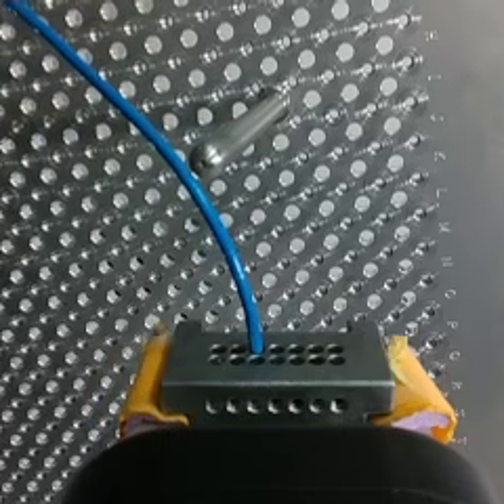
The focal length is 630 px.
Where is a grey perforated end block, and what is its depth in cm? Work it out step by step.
Pixel: (316, 383)
Edge pixels: (164, 373), (389, 373)
Apparent size = 389 − 164 = 225 px
Physical size ≈ 4.0 cm
Depth = focal length × physical size ÷ apparent size = 630 × 4.0 ÷ 225 = 11.2 cm
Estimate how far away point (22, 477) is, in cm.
46.0
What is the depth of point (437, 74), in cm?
32.2
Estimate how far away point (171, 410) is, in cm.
11.2
